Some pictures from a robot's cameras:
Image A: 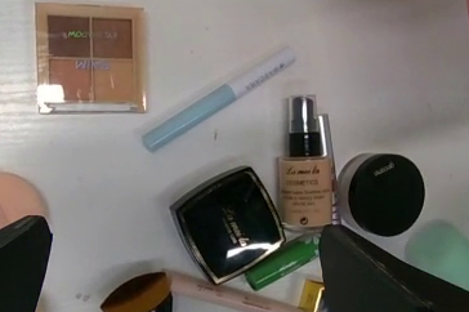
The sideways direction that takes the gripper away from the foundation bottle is left.
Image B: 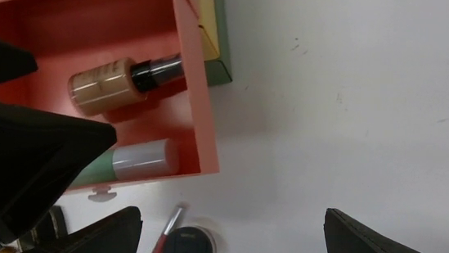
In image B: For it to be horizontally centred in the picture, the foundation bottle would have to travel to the right.
